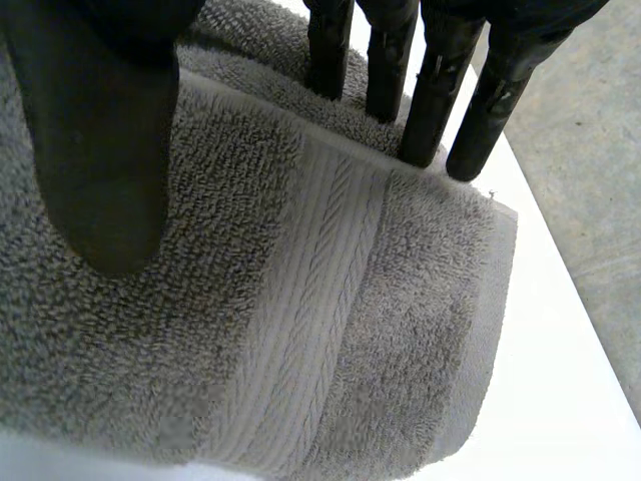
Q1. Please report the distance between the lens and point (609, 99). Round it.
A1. 57 centimeters

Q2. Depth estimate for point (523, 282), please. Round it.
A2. 44 centimeters

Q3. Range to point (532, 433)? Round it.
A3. 33 centimeters

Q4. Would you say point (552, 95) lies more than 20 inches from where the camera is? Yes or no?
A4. yes

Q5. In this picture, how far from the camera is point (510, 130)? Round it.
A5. 68 centimeters

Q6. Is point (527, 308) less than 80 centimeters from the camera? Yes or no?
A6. yes

